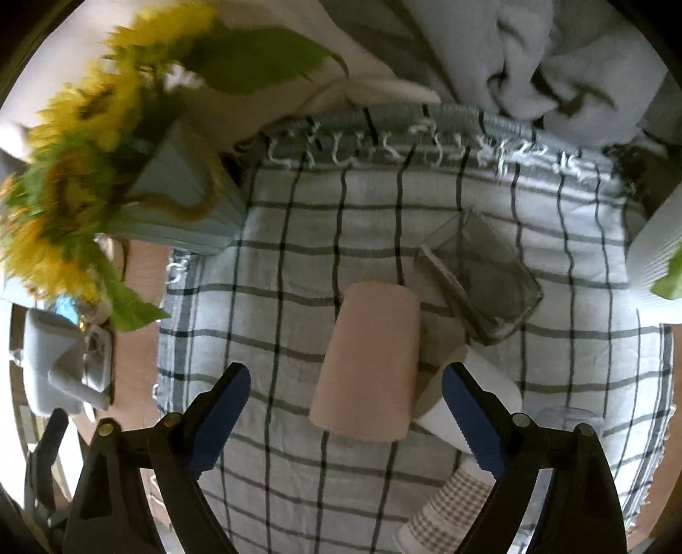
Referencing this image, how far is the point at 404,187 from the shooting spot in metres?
0.252

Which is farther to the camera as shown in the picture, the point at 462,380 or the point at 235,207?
the point at 235,207

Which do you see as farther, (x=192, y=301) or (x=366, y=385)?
(x=192, y=301)

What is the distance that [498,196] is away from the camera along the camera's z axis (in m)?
0.226

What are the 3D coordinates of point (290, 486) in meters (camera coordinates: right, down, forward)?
(-0.055, 0.199, 0.212)

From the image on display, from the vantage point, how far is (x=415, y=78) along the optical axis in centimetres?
21.9

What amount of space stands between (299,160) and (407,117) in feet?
0.459

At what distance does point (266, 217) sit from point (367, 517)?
0.345m

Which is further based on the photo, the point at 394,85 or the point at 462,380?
the point at 394,85

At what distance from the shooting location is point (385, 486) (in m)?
0.193

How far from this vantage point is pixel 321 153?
0.278 meters

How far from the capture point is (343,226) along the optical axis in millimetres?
262

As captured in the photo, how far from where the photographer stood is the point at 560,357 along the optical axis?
18.1cm

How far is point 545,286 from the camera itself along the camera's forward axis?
0.651 ft

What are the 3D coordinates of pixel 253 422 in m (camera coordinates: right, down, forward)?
(-0.094, 0.133, 0.236)

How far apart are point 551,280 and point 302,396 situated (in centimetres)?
26.7

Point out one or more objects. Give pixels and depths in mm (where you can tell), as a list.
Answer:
- pink cup (369, 362): 167 mm
- checked cloth (298, 264): 265 mm
- white cup (490, 383): 145 mm
- checked paper cup (447, 511)
- clear glass (479, 275)

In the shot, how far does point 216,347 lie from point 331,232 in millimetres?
179
